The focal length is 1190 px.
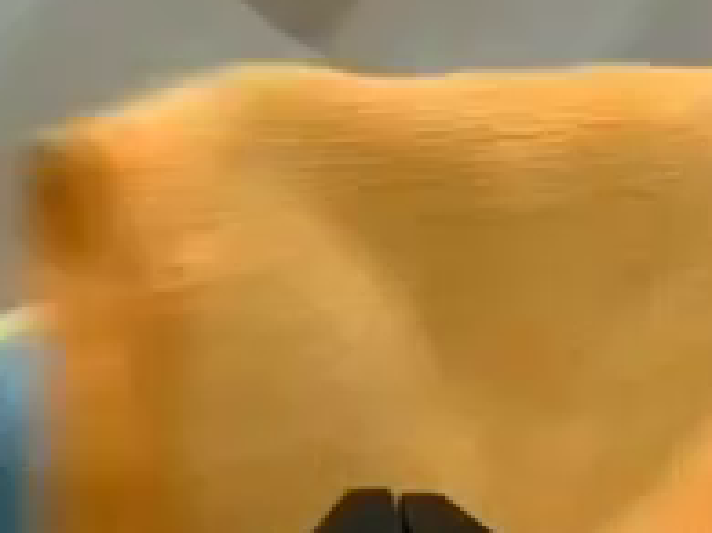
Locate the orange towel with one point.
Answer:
(596,304)

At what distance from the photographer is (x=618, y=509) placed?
16.8 cm

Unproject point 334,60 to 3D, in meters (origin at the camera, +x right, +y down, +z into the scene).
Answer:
(-0.004, -0.037, 0.216)

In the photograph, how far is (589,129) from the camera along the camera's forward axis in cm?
15.2

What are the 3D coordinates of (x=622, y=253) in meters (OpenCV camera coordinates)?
(0.035, -0.001, 0.157)

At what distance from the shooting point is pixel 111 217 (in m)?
0.14

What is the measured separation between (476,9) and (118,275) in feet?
0.36

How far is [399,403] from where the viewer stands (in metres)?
0.15

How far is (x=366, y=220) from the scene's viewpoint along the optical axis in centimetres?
14.7

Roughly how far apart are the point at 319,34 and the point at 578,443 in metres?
0.09

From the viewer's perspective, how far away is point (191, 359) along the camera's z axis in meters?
0.14

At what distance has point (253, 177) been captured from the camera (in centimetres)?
14.2

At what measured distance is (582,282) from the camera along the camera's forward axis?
0.513ft
